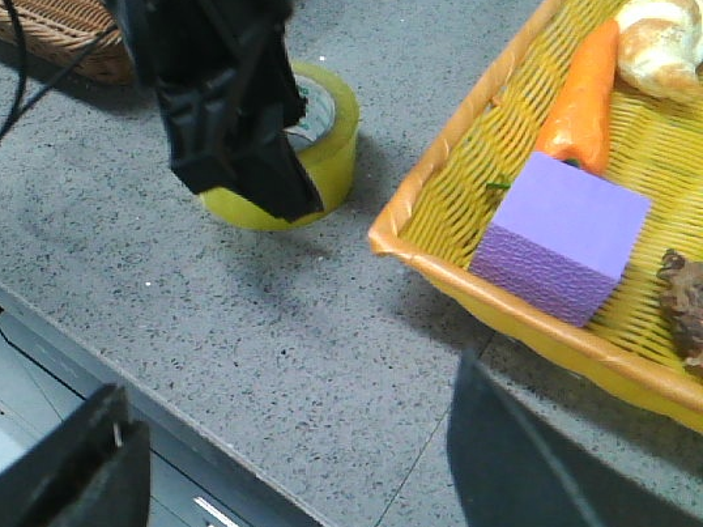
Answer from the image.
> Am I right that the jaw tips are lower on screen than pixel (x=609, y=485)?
No.
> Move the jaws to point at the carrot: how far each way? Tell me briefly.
About 16.8 centimetres to the right and 0.5 centimetres up.
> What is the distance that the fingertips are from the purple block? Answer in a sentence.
The fingertips are 21.8 centimetres from the purple block.
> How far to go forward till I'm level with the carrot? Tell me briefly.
About 28.3 centimetres, forward only.
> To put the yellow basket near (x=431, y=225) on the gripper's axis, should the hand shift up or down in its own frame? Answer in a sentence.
In the gripper's own frame, pointing straight at the yellow basket near (x=431, y=225) requires the gripper to move down.
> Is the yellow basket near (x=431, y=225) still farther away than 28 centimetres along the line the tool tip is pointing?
no
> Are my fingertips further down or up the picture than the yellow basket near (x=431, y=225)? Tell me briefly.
In the picture, the fingertips appear further down.
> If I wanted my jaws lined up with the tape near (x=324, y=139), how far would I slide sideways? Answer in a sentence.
It comes to 2.1 centimetres to the right.
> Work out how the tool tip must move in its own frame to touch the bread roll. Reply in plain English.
23.7 centimetres to the right, 5.1 centimetres up and 34.0 centimetres forward in the gripper frame.
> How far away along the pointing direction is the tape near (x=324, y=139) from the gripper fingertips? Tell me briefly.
27.7 centimetres along the approach axis.
